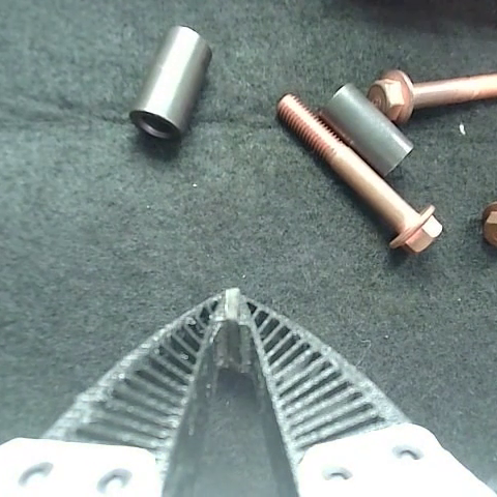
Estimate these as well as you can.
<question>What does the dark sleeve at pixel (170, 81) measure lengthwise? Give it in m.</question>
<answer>Around 0.037 metres, longest side.</answer>
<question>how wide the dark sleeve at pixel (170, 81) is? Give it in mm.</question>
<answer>Maybe 18 millimetres.</answer>
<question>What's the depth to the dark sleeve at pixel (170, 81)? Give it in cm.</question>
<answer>Around 14.9 centimetres.</answer>
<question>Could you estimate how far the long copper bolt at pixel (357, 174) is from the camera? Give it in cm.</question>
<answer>Estimated at 16.4 centimetres.</answer>
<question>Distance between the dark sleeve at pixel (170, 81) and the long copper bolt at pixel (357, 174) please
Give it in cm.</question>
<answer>About 6.9 centimetres apart.</answer>
